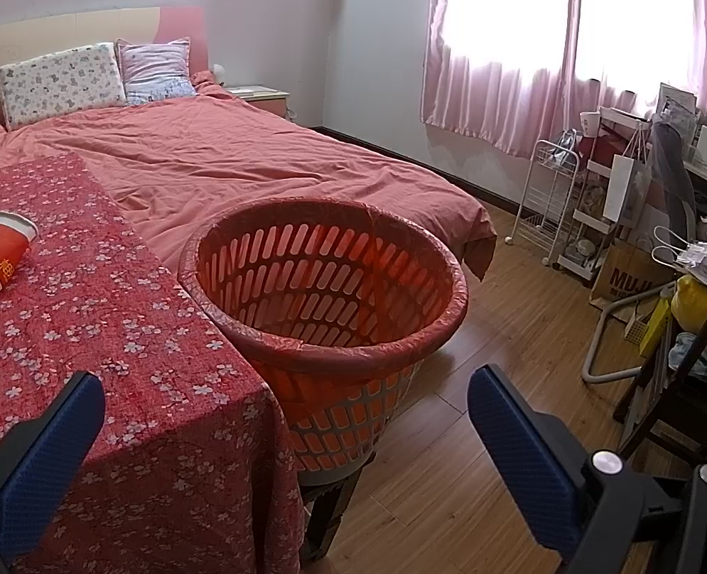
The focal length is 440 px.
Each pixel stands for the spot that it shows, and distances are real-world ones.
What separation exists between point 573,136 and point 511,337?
38.81 inches

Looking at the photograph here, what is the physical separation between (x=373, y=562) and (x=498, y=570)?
0.887ft

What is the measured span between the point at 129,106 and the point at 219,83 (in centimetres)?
72.6

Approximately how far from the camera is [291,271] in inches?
20.54

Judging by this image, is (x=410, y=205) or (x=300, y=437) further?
(x=410, y=205)

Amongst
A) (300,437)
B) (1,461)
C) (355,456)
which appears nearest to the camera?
(1,461)

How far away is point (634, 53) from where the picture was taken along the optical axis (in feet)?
5.014

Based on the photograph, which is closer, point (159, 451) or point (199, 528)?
point (159, 451)

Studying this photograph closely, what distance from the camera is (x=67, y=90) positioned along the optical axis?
5.169 feet

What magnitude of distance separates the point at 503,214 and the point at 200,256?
2.235m

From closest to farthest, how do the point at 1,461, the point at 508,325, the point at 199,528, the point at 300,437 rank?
the point at 1,461 → the point at 199,528 → the point at 300,437 → the point at 508,325

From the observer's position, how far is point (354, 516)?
84.4 cm

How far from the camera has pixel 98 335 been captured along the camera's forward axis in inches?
9.77

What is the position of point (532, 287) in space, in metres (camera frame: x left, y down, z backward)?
(-0.749, 0.013, -1.726)

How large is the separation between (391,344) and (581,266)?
5.949 feet

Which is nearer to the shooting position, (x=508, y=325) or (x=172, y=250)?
(x=172, y=250)

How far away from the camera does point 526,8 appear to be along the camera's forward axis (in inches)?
71.23

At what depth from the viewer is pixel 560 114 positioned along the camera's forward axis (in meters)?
1.886

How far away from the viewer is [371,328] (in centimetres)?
54.0

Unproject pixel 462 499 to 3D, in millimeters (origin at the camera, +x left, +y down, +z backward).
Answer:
(-262, 485, -900)

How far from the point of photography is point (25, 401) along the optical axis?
191mm

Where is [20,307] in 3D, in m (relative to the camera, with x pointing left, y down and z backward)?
(0.239, 0.021, -0.252)

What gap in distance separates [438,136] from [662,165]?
1723mm
